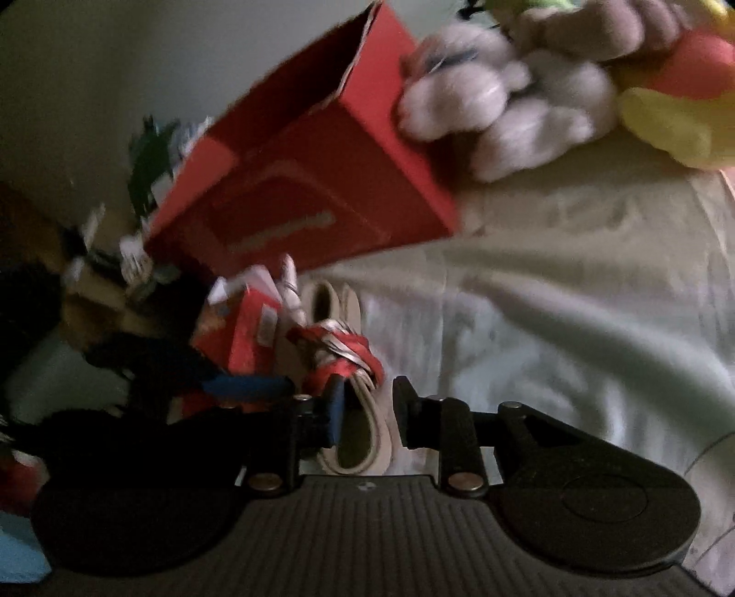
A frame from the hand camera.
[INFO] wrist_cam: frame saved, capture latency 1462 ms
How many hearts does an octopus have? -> An octopus has three hearts.
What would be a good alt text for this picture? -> A robot gripper over pale fabric, facing sandals, a red box and a pile of soft toys.
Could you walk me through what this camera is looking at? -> A dark gripper at the bottom of the view reaches over a surface covered with pale, wrinkled fabric. Beyond it are a pair of beige sandals with red straps, a large open red box and a heap of plush toys, with a dim wall behind. The left side is dark and cluttered.
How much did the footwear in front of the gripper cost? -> I can't tell what it cost, since no price can be read in the photo.
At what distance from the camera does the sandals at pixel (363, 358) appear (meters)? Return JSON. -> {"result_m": 0.190}
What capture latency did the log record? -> The log recorded a capture latency of 1462 ms.
